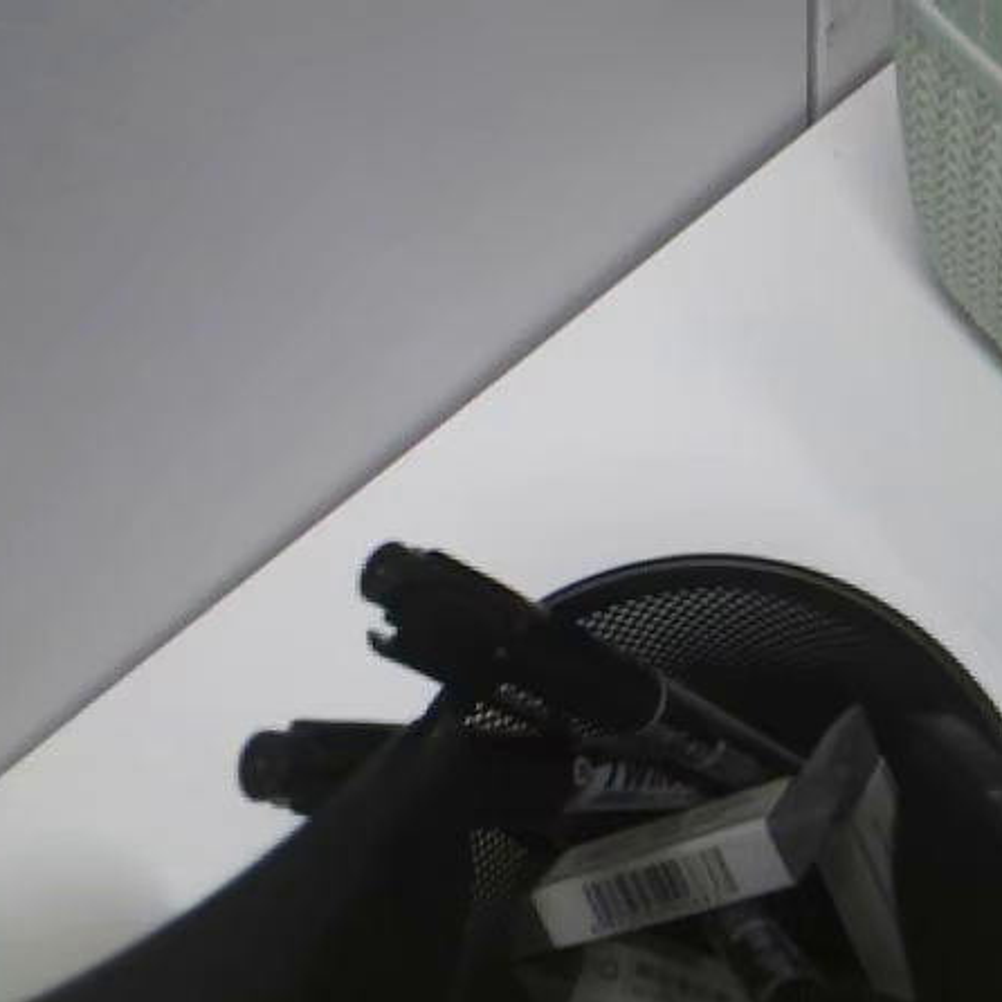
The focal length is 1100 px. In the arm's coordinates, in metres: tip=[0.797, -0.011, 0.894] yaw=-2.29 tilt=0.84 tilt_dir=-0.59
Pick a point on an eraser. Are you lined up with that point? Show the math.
Eraser: at (711, 854)
Going straight down, the gripper lands at: (697, 857)
Gap right in the picture ≈ 0.002 m
Gap up in the picture ≈ 0.001 m
Picture right, in the arm's axes = (cos(yaw), sin(yaw)) = (cos(-2.29), sin(-2.29)) = (-0.659, -0.752)
Picture up, in the arm's axes = (-sin(yaw), cos(yaw)) = (0.752, -0.659)
Move = gap right · picture right + gap up · picture up = 0.002 · (-0.659, -0.752) + 0.001 · (0.752, -0.659) = (-0.001, -0.002) m
Goal = tip + move = (0.797, -0.011) + (-0.001, -0.002) = (0.796, -0.013) m
Distance to move = √((-0.001)² + (-0.002)²) = 0.002 m
Lined up (within 0.02 m)? 0.002 < 0.02, so yes
